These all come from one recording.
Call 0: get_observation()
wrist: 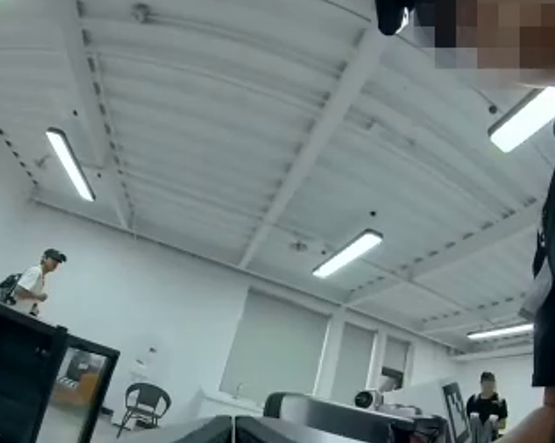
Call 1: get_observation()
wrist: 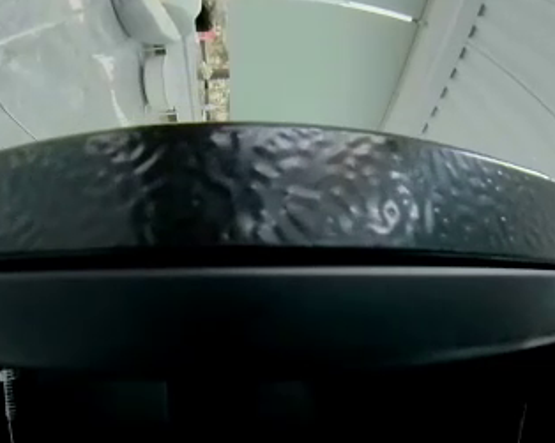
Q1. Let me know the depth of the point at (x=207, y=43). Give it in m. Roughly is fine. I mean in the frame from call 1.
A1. 2.5

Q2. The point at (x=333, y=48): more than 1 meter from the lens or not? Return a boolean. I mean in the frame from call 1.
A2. true

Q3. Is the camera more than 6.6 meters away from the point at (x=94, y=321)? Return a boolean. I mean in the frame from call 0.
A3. false

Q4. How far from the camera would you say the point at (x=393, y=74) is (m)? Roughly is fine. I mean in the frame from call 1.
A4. 2.9

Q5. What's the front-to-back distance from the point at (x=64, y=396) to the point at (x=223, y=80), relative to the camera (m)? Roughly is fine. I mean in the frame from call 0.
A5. 1.2

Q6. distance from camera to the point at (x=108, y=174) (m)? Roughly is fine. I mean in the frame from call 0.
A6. 2.7

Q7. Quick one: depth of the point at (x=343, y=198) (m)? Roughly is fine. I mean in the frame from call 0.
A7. 2.6

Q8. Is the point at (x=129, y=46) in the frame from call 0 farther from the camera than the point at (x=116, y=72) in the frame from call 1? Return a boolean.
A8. true

